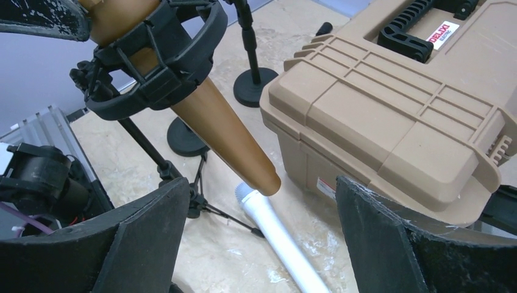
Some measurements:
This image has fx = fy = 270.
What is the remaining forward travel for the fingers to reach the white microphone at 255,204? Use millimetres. 134 mm
